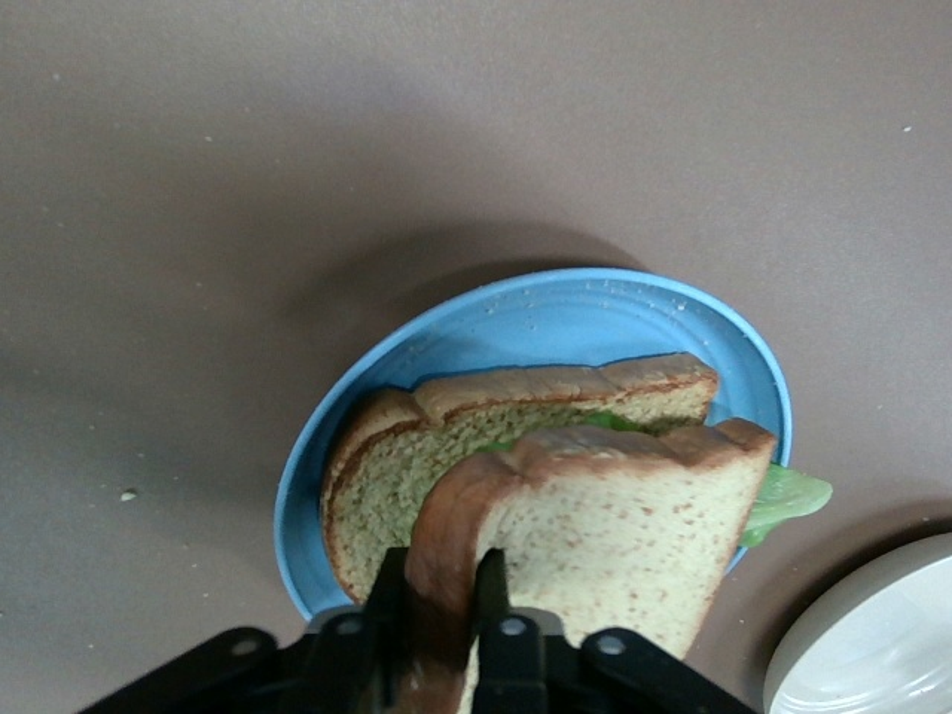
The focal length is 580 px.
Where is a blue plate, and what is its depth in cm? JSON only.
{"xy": [576, 316], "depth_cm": 20.0}
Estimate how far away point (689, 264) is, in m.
0.21
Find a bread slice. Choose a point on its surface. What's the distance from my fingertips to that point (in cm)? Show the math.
Where the fingertips would meet: pixel (444, 581), depth ≈ 16.4 cm
Bread slice: pixel (402, 439), depth ≈ 19.0 cm
Forward = object depth − fingertip depth = 19.0 − 16.4 = 2.6 cm
Right of the fingertips ≈ -1.5 cm
Down from the fingertips ≈ -3.7 cm
Distance = √(forward² + right² + down²) = √(2.6² + (-1.5)² + (-3.7)²) = 4.8 cm
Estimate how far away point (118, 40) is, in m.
0.14
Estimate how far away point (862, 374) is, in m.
0.26
